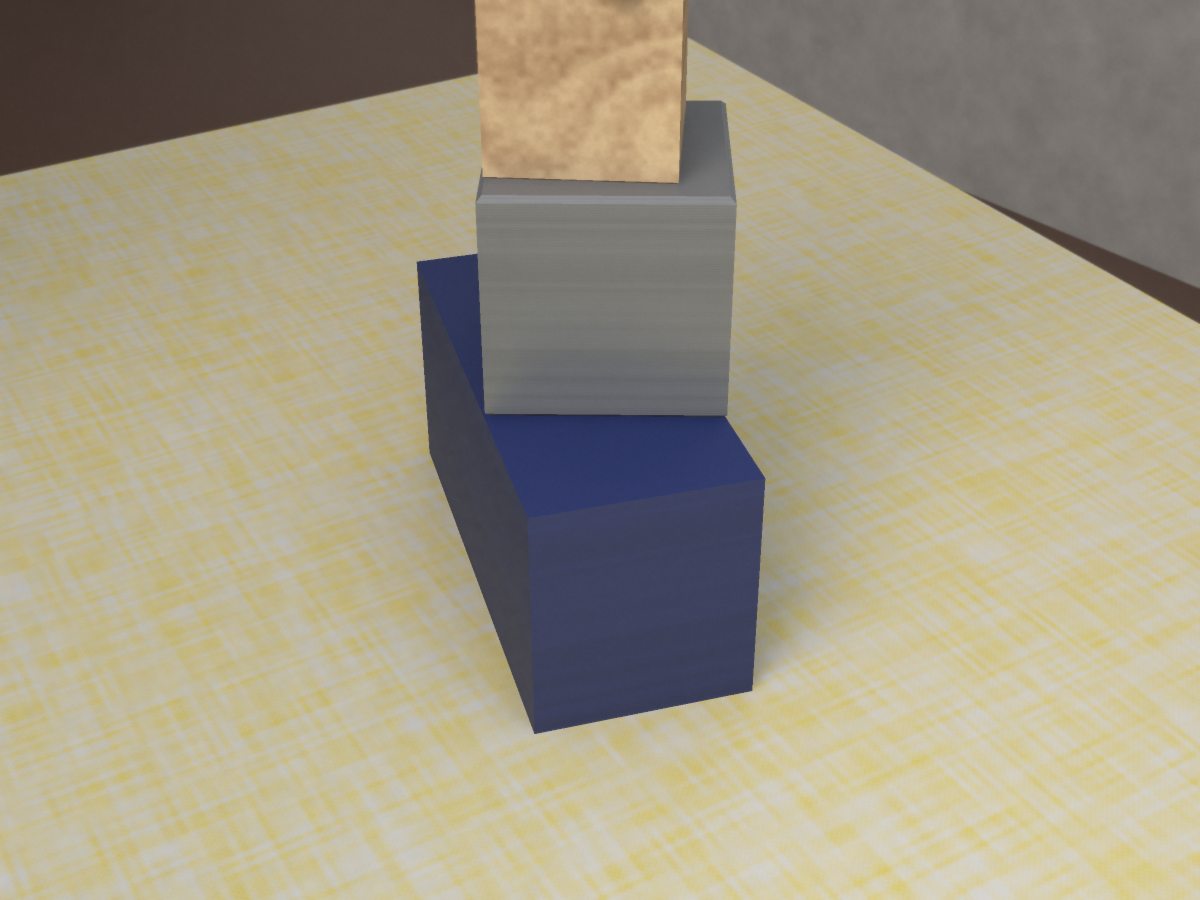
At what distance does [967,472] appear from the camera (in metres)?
0.424

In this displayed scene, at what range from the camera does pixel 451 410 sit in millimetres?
386

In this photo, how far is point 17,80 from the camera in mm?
2995

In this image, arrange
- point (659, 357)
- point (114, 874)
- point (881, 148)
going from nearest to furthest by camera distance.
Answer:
point (114, 874) < point (659, 357) < point (881, 148)

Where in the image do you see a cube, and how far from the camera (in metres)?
(611, 287), 0.329 metres

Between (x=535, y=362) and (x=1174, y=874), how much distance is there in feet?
0.499

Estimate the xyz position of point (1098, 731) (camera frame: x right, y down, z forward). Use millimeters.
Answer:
(100, 56, 347)

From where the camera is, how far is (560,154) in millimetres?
322

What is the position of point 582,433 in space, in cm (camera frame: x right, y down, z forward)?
(-0.3, -0.3, 34.1)

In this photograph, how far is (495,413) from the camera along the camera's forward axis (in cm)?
34.5

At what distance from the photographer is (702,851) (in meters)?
0.321

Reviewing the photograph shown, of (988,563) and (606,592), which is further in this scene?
(988,563)

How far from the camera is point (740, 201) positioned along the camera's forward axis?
551 mm

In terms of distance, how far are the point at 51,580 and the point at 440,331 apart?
104 millimetres

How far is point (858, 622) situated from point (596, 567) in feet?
0.248

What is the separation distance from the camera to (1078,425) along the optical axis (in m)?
0.442

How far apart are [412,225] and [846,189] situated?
0.140 meters

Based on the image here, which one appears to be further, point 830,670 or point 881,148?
point 881,148
